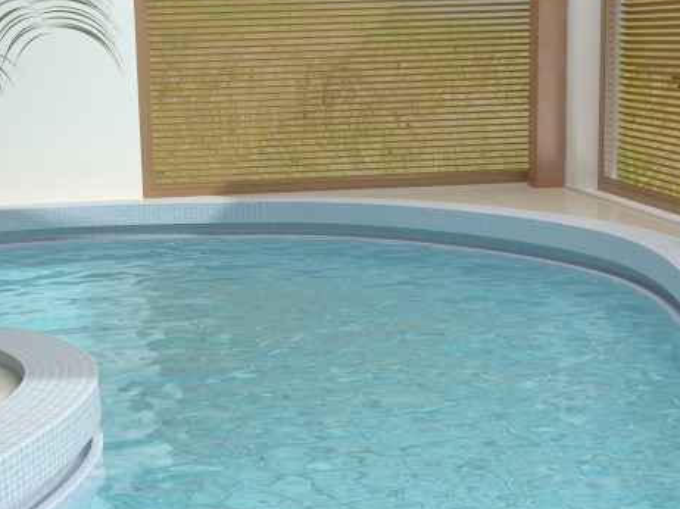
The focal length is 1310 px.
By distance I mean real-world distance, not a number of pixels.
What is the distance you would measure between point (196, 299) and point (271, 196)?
4022 mm

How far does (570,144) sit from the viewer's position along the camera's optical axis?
43.8 feet

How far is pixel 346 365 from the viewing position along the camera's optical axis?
7.49 meters

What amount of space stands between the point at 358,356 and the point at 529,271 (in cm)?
300

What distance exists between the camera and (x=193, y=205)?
1239cm

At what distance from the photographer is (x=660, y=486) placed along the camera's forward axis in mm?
5447

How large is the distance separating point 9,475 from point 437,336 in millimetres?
3791

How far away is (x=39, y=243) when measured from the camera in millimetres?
12256

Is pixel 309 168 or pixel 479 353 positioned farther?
pixel 309 168

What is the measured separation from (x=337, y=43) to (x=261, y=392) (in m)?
7.39

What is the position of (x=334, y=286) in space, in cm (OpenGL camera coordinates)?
(-4, -24, -987)

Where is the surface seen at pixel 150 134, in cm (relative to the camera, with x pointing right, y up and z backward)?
(-193, 122, -1327)

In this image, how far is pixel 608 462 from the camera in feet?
18.9

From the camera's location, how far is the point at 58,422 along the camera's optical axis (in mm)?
5307

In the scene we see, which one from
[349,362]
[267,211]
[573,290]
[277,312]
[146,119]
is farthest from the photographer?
[146,119]

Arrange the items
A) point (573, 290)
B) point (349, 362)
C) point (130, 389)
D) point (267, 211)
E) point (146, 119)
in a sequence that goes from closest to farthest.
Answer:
point (130, 389) → point (349, 362) → point (573, 290) → point (267, 211) → point (146, 119)

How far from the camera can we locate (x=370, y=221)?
1203 centimetres

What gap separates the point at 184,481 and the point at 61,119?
26.3 ft

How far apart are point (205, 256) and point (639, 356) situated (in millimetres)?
4745

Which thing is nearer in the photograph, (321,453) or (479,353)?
(321,453)

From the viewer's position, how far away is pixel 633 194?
12.3 m

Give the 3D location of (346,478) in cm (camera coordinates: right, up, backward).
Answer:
(3, -96, -557)

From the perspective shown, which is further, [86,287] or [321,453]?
[86,287]
